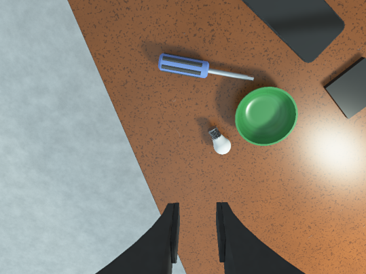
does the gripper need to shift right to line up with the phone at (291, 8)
yes
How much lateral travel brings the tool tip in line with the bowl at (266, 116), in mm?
112 mm right
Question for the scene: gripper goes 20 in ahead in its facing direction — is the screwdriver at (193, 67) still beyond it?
no
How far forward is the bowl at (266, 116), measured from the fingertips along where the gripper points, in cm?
31.6 cm
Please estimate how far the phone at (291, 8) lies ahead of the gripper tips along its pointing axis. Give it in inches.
12.3 in
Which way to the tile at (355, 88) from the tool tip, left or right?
right
